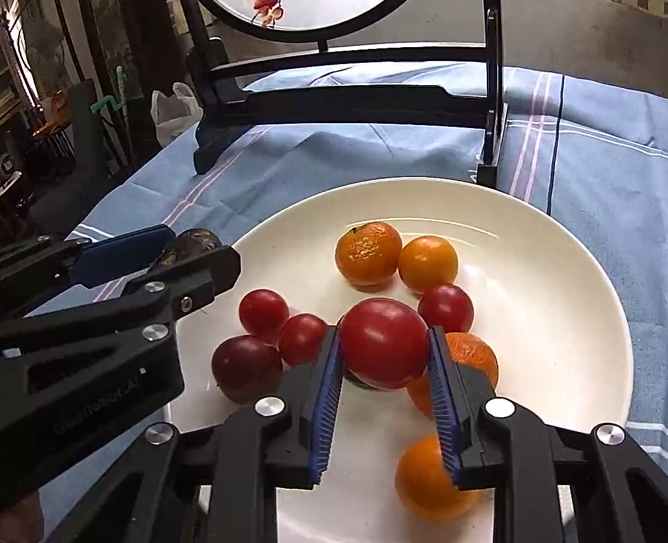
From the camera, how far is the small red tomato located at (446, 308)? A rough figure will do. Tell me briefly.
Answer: 185 millimeters, roughly.
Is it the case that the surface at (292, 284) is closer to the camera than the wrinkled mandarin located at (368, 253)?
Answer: No
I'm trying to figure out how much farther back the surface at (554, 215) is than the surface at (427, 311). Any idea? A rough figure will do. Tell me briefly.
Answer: 61 millimeters farther.
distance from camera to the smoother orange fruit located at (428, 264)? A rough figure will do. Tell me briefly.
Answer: About 205 millimeters.
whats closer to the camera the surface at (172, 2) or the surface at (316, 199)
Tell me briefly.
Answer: The closer one is the surface at (316, 199).
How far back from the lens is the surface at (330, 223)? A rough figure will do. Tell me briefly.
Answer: Roughly 272 millimeters.
